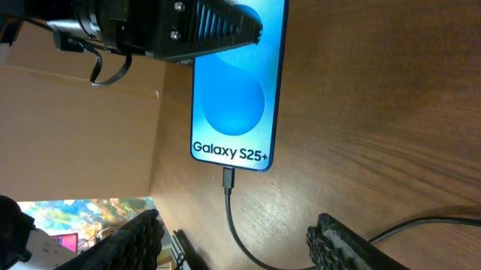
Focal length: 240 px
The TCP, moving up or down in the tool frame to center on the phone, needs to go 3.4 cm up.
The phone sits 19.5 cm from the camera.
